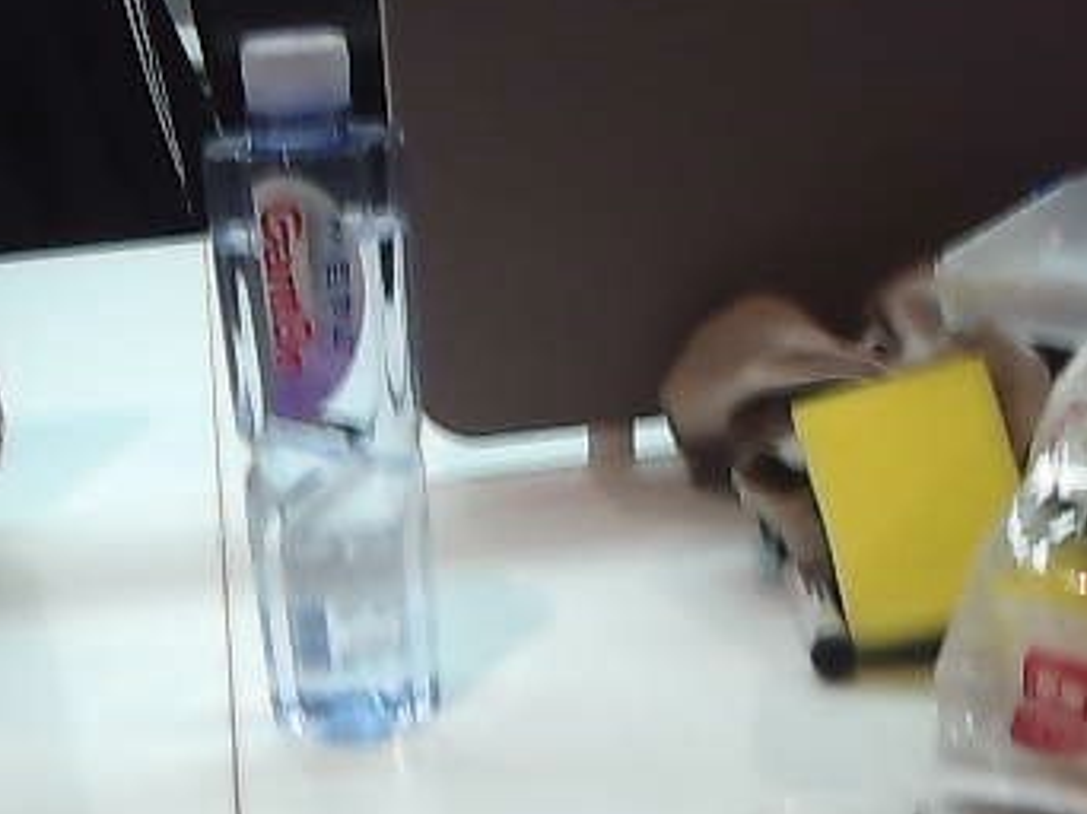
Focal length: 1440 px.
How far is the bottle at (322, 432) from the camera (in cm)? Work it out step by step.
Actual size ≈ 22.6 cm
Edge pixels: (293, 33), (345, 737)
Size in the image = sqrt((345 - 293)^2 + (737 - 33)^2) = 706 px
Depth = focal length * actual size / size in the image = 1440 * 22.6 / 706 = 46.1 cm
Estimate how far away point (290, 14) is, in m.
2.702
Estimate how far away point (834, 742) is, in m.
0.477
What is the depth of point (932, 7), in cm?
63.3
